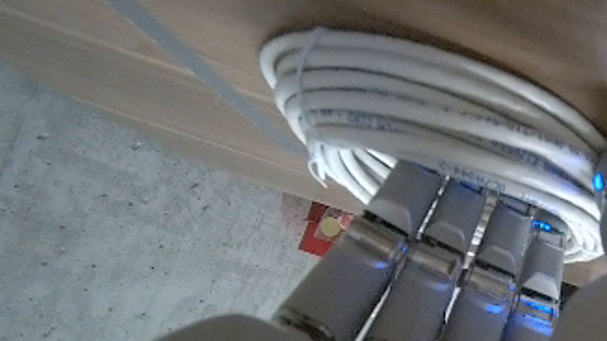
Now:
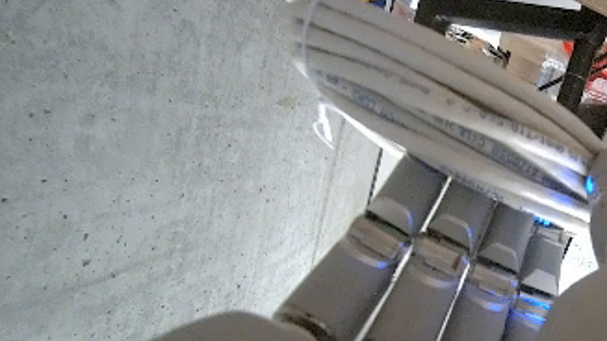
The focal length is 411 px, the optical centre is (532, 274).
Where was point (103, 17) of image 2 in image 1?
[132, 330]
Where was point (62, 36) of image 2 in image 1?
out of view
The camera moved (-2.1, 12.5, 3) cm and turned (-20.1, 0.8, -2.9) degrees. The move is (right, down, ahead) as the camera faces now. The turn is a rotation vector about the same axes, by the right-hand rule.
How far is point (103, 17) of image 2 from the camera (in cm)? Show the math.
In image 1: (132, 330)
Lens distortion: small, but non-square pixels can throw off triangulation
Estimated depth ≈ 45.4 cm
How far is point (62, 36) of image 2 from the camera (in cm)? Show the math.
In image 1: out of view, so can't triangulate
Estimated depth ≈ 41.7 cm
